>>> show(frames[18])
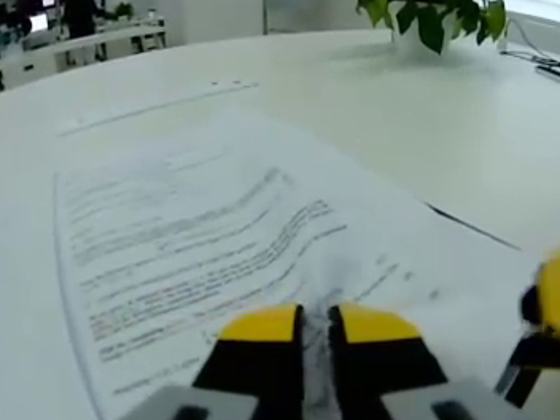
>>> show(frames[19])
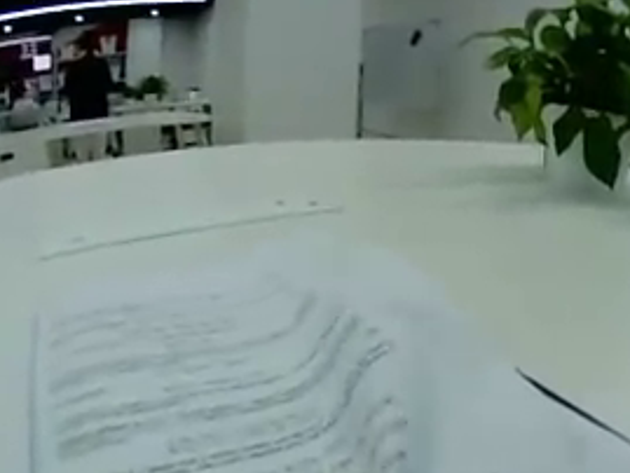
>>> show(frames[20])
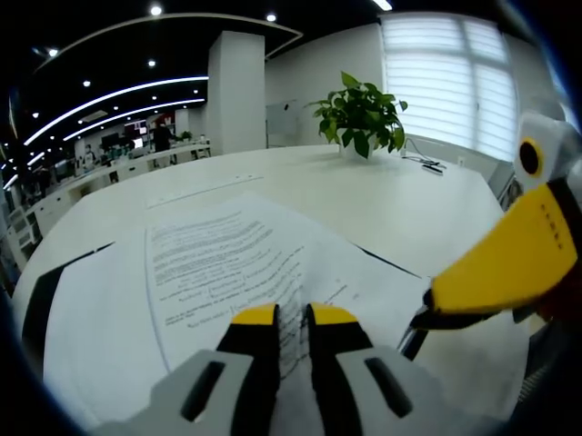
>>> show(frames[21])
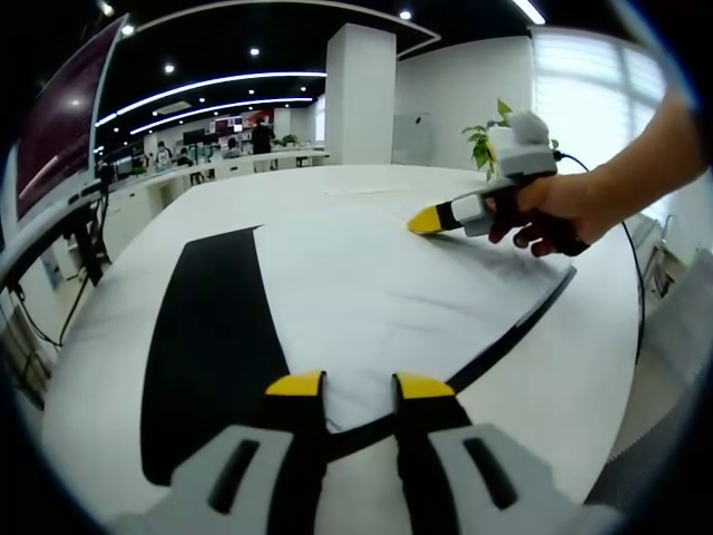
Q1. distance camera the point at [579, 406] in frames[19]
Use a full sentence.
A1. The depth of the point at [579, 406] in frames[19] is 17.7 centimeters.

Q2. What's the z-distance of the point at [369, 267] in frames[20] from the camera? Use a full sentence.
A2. The z-distance from the camera to the point at [369, 267] in frames[20] is 15.1 centimeters.

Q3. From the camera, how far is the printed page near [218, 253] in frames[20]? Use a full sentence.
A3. The printed page near [218, 253] in frames[20] has a depth from the camera of 17.3 centimeters.

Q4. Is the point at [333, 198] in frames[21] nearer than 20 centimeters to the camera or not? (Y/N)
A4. N

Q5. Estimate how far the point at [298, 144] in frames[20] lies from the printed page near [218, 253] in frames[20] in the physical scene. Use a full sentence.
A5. The distance of the printed page near [218, 253] in frames[20] from the point at [298, 144] in frames[20] is about 323.2 centimeters.

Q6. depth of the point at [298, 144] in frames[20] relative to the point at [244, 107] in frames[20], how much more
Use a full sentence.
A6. The point at [298, 144] in frames[20] is more remote from the camera than the point at [244, 107] in frames[20] by 74.9 centimeters.

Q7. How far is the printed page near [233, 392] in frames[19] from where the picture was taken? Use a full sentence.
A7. The z-distance from the camera to the printed page near [233, 392] in frames[19] is 17.7 centimeters.

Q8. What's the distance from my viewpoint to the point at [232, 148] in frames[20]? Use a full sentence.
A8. Relative to the camera, the point at [232, 148] in frames[20] sits at a depth of 252.1 centimeters.

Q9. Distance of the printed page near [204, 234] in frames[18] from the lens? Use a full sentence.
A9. The range from the camera to the printed page near [204, 234] in frames[18] is 16.9 centimeters.

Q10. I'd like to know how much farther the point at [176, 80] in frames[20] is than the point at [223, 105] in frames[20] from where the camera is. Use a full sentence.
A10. Along the optical axis, the point at [176, 80] in frames[20] is offset behind the point at [223, 105] in frames[20] by 98.9 centimeters.

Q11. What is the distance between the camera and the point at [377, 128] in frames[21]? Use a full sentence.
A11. The estimated depth of the point at [377, 128] in frames[21] from the camera is 260.9 centimeters.

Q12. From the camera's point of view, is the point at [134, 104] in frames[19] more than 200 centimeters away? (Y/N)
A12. Y

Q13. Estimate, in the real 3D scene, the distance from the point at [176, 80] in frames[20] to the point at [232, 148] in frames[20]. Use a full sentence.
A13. In the real scene, the point at [176, 80] in frames[20] and the point at [232, 148] in frames[20] are separated by 321.8 centimeters, point to point.

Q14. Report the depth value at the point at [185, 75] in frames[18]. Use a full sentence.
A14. The estimated depth of the point at [185, 75] in frames[18] from the camera is 52.7 centimeters.

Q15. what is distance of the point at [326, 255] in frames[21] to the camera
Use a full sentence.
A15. Relative to the camera, the point at [326, 255] in frames[21] sits at a depth of 24.1 centimeters.

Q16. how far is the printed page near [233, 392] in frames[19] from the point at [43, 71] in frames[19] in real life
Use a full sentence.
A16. The actual distance between the point at [43, 71] in frames[19] and the printed page near [233, 392] in frames[19] is close to 523.0 centimeters.

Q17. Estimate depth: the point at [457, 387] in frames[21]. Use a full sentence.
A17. The point at [457, 387] in frames[21] appears at a camera distance of 11.5 centimeters.

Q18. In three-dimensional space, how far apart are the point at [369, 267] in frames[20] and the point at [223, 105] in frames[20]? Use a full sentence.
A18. Going straight from the point at [369, 267] in frames[20] to the point at [223, 105] in frames[20] covers 276.4 centimeters.

